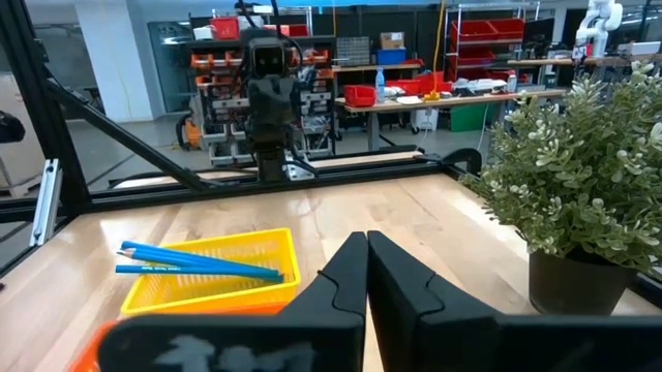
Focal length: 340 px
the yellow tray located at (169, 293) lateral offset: Left 19.0 centimetres.
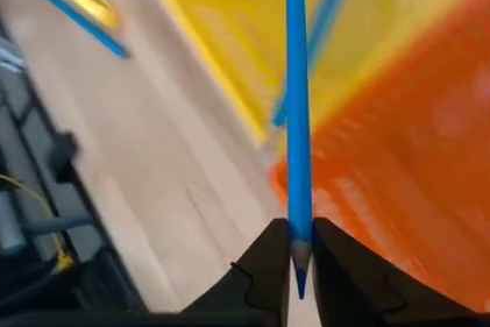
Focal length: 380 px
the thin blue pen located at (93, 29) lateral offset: Left 15.0 centimetres.
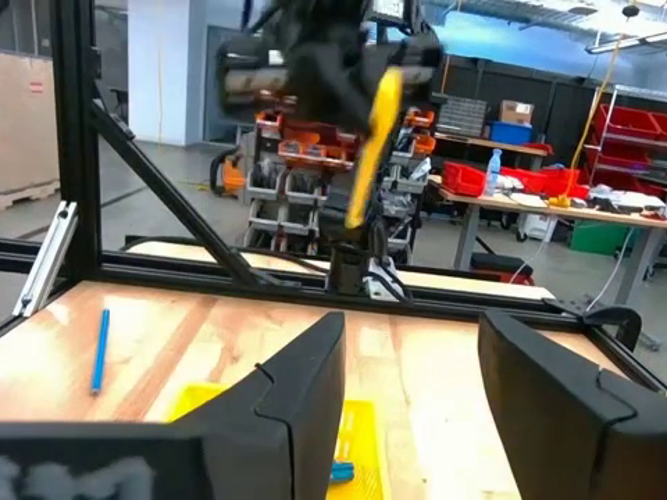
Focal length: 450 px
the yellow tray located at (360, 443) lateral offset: Left 1.7 centimetres.
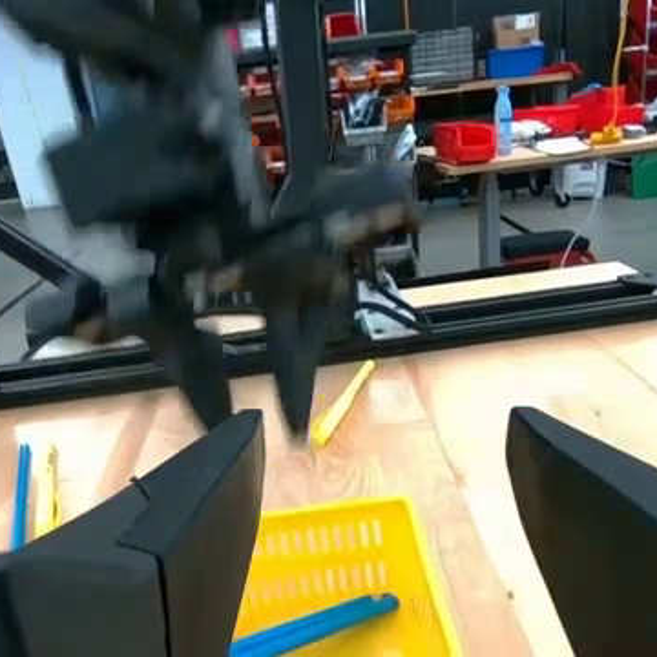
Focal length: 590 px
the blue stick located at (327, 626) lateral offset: Left 1.1 centimetres.
